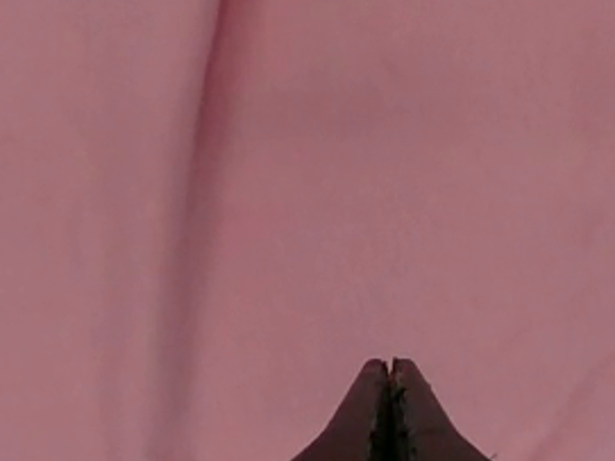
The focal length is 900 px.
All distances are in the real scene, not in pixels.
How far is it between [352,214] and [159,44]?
0.210ft

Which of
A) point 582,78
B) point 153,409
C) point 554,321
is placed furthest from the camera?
point 153,409

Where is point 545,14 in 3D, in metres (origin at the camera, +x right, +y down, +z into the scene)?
(0.057, -0.052, 0.212)

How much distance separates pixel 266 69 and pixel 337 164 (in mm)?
30

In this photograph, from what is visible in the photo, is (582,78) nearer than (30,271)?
Yes

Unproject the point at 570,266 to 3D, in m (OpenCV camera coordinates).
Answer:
(0.070, 0.010, 0.232)

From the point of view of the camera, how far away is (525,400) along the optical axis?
247 mm

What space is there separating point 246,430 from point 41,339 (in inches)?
2.46

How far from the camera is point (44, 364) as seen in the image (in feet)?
0.853

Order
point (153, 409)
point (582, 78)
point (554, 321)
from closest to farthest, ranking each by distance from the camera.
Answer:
point (582, 78) → point (554, 321) → point (153, 409)

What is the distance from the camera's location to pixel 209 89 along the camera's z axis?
228 mm

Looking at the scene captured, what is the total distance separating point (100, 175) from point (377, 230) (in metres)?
0.073

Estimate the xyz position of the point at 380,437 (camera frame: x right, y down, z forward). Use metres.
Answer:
(0.009, 0.026, 0.110)

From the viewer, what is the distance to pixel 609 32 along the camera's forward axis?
0.211m

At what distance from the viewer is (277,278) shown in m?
0.243

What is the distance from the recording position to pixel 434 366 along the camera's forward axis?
246 millimetres

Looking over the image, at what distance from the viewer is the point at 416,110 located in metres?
0.223

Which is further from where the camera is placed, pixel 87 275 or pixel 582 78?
pixel 87 275

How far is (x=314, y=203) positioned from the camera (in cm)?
23.4

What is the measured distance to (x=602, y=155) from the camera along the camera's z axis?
0.221 metres

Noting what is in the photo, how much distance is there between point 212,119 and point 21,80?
0.159 feet

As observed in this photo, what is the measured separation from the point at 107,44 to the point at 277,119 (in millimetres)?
45

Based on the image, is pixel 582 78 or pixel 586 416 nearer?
pixel 582 78
